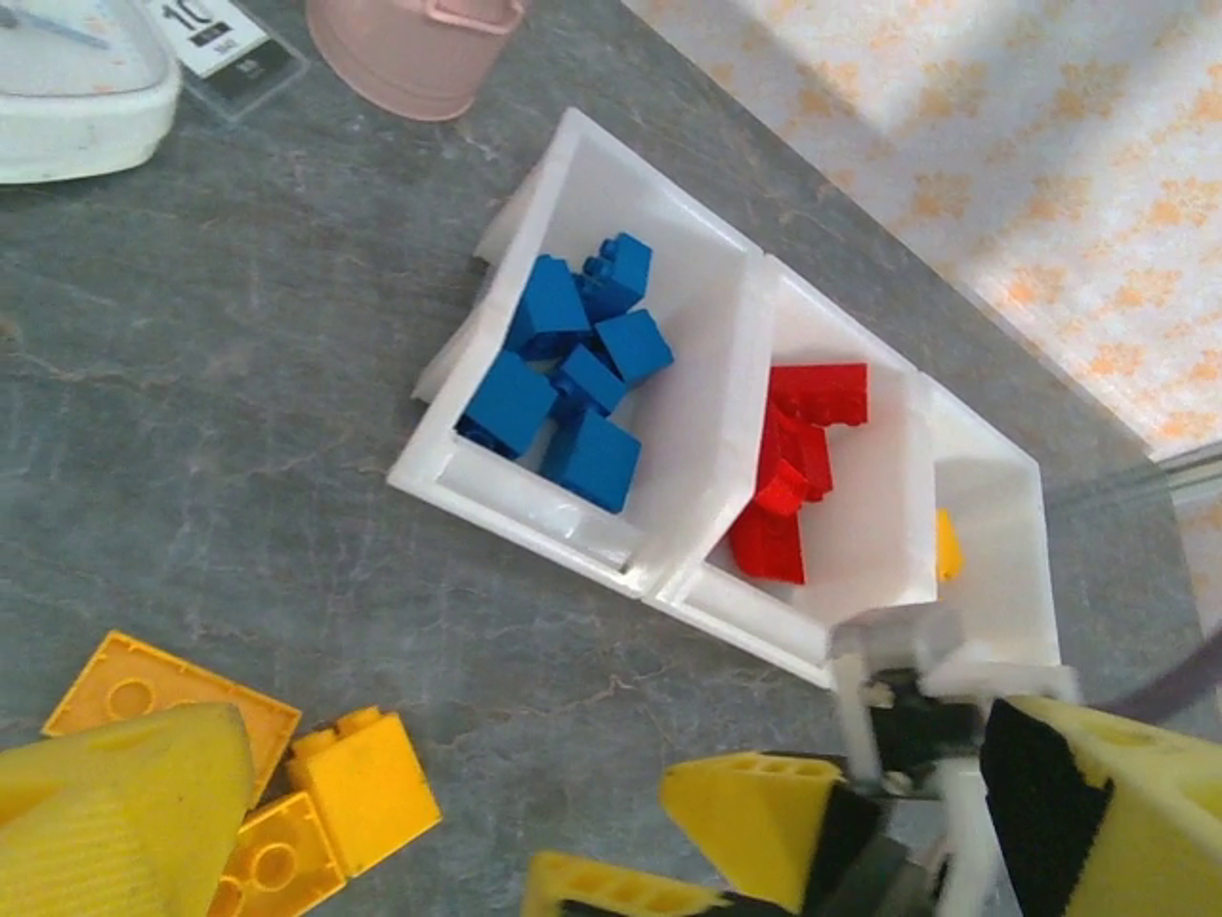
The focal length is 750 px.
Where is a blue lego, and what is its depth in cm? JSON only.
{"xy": [548, 323], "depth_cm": 34.3}
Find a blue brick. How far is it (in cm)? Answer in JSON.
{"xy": [634, 344], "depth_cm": 36.9}
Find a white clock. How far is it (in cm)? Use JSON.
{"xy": [90, 81], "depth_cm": 25.9}
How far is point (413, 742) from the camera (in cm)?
27.9
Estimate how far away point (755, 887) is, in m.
0.249
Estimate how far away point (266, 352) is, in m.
0.299
